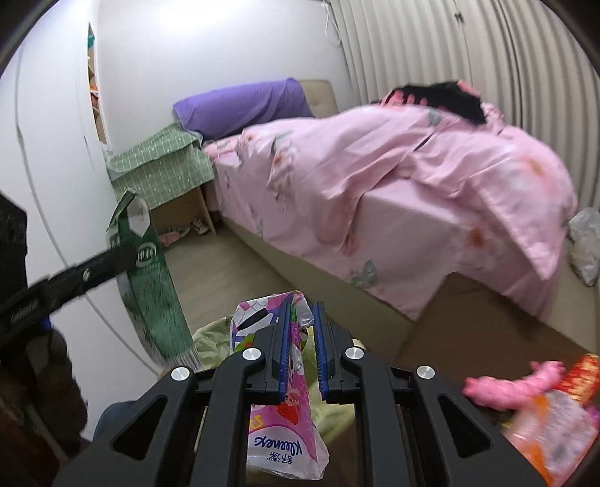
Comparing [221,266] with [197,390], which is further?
[221,266]

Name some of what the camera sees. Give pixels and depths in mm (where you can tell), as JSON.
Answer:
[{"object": "bed", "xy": [375, 180], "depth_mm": 439}, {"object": "crumpled pink Kleenex tissue pack", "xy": [293, 423]}, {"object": "pale plastic bag", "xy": [585, 244]}]

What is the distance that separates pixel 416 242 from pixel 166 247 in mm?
1812

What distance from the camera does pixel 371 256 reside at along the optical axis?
19.73 inches

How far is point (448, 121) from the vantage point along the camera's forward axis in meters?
0.43

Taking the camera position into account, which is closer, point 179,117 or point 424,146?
point 424,146

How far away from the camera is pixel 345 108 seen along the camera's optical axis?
224.9 cm

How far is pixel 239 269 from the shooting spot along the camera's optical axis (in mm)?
1253

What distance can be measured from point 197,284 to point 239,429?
130.6 centimetres

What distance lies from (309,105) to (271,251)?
1.61 m

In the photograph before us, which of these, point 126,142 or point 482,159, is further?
point 126,142

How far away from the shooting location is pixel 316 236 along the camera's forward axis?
0.52 meters

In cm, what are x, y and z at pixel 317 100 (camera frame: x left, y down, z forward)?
(-16.0, -147.2, 191.9)

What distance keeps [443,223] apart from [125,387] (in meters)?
0.80

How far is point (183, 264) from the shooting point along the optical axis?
141.0 centimetres

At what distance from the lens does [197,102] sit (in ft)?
4.56

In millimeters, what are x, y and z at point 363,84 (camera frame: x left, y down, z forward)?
(-693, -1828, 1992)

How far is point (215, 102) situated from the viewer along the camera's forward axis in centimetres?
144.1
